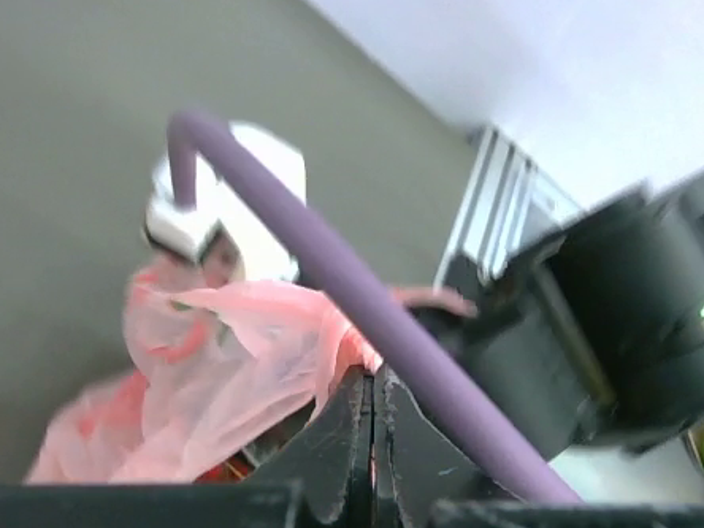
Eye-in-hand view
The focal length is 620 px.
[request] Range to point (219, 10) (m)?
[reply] 0.61
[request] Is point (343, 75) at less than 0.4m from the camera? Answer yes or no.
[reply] No.
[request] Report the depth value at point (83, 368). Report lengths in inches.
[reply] 16
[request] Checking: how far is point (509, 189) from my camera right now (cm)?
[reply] 77
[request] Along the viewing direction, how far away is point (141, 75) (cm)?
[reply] 53
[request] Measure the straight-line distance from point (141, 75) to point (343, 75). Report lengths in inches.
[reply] 9
